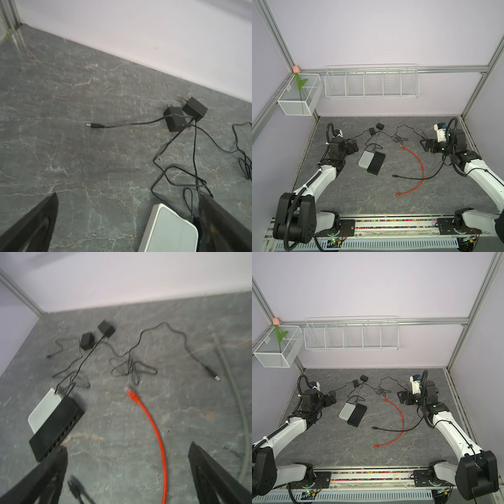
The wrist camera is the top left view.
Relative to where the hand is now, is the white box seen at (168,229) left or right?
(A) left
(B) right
B
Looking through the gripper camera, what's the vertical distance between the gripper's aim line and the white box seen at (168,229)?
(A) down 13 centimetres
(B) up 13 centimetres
A
